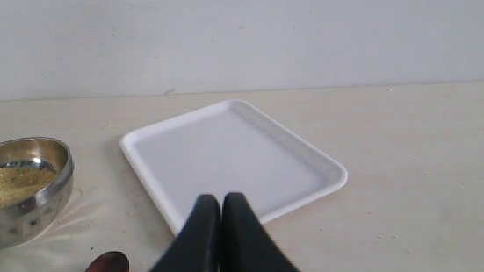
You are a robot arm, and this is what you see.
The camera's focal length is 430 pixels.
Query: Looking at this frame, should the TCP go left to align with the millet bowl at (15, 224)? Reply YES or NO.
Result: YES
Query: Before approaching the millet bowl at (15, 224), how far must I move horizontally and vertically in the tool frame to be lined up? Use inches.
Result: left 7.4 inches, down 6.6 inches
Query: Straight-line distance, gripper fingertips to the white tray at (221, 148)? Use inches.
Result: 17.0 inches
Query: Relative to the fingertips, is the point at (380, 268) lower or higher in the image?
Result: lower
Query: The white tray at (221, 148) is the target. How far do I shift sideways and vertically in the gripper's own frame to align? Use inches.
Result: right 0.1 inches, down 6.6 inches
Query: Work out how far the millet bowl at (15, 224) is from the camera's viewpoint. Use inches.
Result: 15.8 inches
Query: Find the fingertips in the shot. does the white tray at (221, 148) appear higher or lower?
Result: higher
